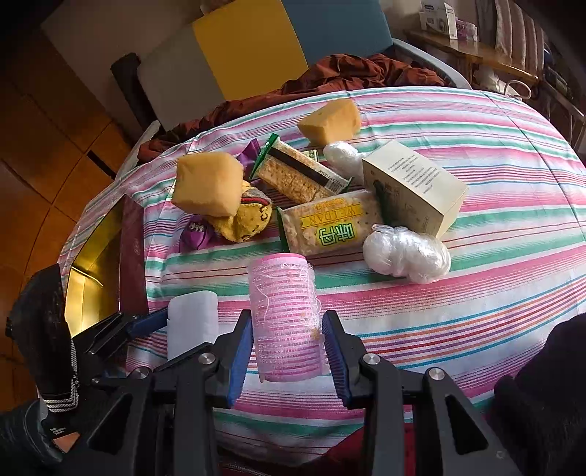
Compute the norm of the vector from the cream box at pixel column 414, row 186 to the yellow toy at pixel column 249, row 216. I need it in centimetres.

~15.6 cm

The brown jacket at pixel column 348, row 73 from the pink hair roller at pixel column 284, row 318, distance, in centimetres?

~63.2 cm

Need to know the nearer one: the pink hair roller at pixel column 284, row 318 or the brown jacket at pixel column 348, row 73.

the pink hair roller

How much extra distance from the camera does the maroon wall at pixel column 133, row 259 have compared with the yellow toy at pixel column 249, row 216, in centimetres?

~6.4 cm

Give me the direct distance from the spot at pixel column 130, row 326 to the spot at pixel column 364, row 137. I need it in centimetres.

~37.3 cm

